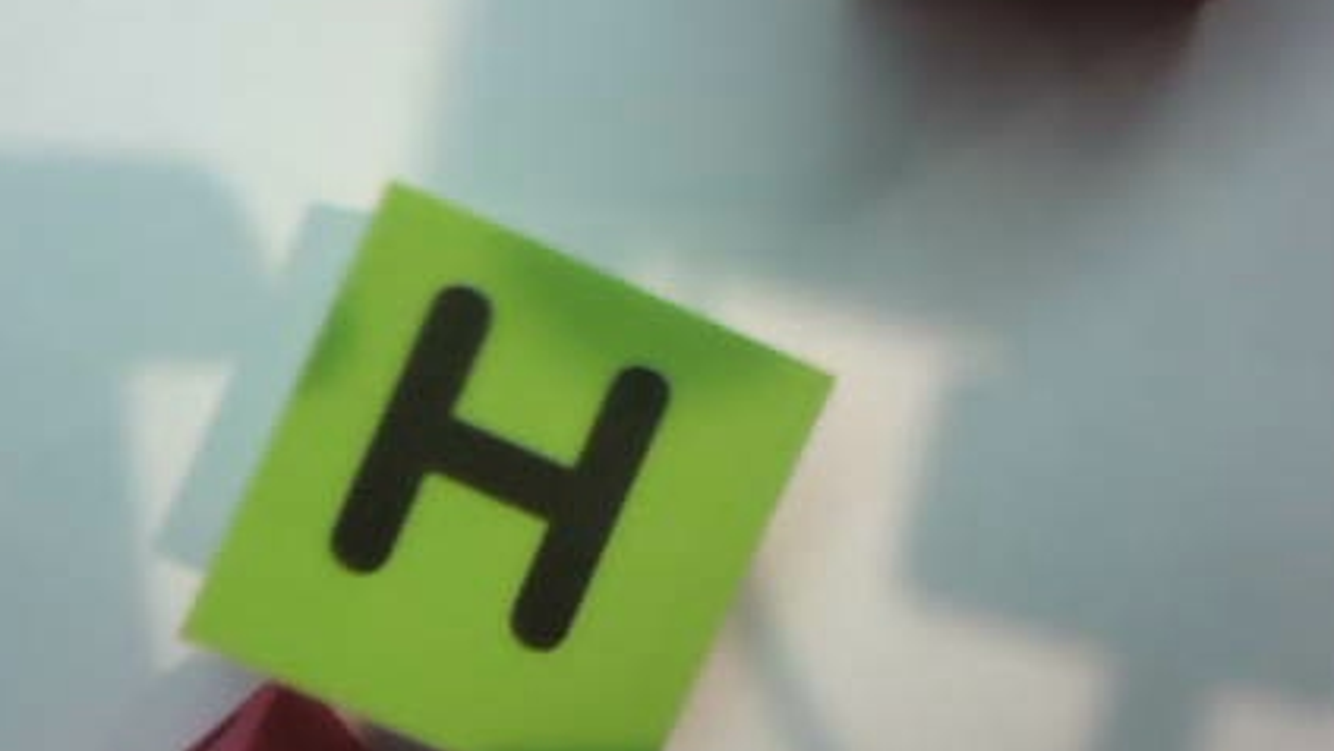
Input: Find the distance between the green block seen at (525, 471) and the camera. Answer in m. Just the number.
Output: 0.14
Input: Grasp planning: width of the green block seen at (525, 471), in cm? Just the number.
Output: 5
